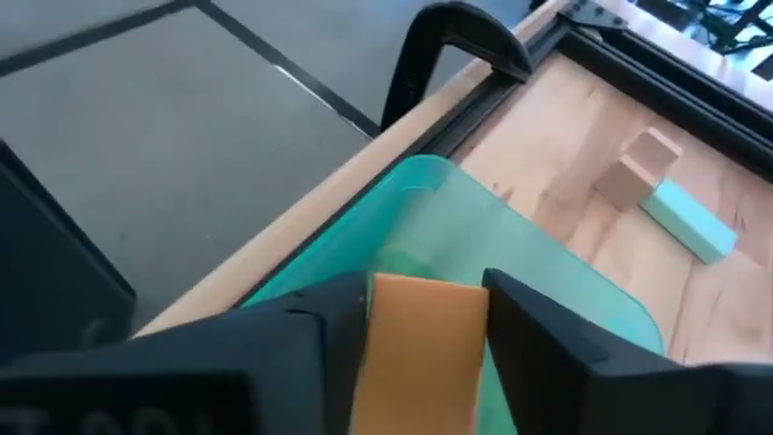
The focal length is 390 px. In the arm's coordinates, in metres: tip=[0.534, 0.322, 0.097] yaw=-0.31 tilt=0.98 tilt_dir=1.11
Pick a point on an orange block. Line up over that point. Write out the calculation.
Orange block: pixel (416, 344)
Where the gripper would land: (426, 289)
Gap right in the image ≈ -0.005 m
Gap up in the image ≈ -0.017 m
Image right, in the arm's axes = (cos(yaw), sin(yaw)) = (cos(-0.31), sin(-0.31)) = (0.952, -0.305)
Image up, in the arm's axes = (-sin(yaw), cos(yaw)) = (0.305, 0.952)
Move = gap right * image right + gap up * image up = -0.005 * (0.952, -0.305) + (-0.017) * (0.305, 0.952) = (-0.010, -0.015) m
Target = tip + move = (0.534, 0.322) + (-0.010, -0.015) = (0.524, 0.307) m
Distance to move = sqrt((-0.010)^2 + (-0.015)^2) = 0.018 m
Lined up to begin with (within 0.02 m)? 0.018 < 0.02, so yes
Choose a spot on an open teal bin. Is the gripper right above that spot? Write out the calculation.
Open teal bin: pixel (530, 261)
Where the gripper would land: (426, 289)
Gap right in the image ≈ 0.061 m
Gap up in the image ≈ 0.038 m
Image right, in the arm's axes = (cos(yaw), sin(yaw)) = (cos(-0.31), sin(-0.31)) = (0.952, -0.305)
Image up, in the arm's axes = (-sin(yaw), cos(yaw)) = (0.305, 0.952)
Move = gap right * image right + gap up * image up = 0.061 * (0.952, -0.305) + 0.038 * (0.305, 0.952) = (0.070, 0.018) m
Target = tip + move = (0.534, 0.322) + (0.070, 0.018) = (0.604, 0.340) m
Distance to move = sqrt(0.070^2 + 0.018^2) = 0.072 m
Lined up (within 0.02 m)? 0.072 >= 0.02, so no
